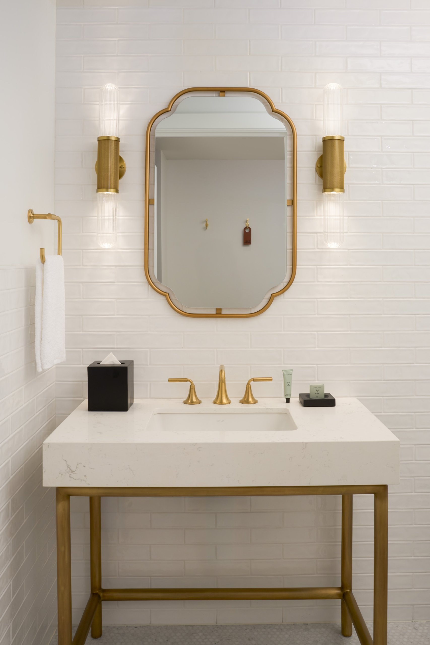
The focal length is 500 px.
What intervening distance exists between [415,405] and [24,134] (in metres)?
1.83

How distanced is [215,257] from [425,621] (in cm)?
179

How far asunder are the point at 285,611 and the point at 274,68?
2267 millimetres

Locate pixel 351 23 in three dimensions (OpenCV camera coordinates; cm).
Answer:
(56, -122, 203)

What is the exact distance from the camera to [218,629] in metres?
2.09

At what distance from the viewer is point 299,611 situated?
6.98 feet

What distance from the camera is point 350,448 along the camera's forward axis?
5.00ft

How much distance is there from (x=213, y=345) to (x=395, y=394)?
0.79 meters

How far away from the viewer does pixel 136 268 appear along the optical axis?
2.06 m

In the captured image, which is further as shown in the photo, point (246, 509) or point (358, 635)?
point (246, 509)

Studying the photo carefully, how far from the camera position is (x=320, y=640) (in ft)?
6.62

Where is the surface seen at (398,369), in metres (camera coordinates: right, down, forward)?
(0.77, 0.20, 2.10)

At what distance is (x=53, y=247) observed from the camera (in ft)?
6.65

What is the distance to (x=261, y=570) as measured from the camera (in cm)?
212

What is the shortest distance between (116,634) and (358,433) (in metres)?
1.36

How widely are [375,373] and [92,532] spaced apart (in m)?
1.34

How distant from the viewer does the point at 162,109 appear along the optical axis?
2.02m

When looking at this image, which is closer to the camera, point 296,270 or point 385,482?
point 385,482

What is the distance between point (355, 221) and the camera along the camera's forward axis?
2.07 metres

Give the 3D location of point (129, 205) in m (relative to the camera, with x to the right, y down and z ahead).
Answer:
(-0.35, -0.48, 2.04)
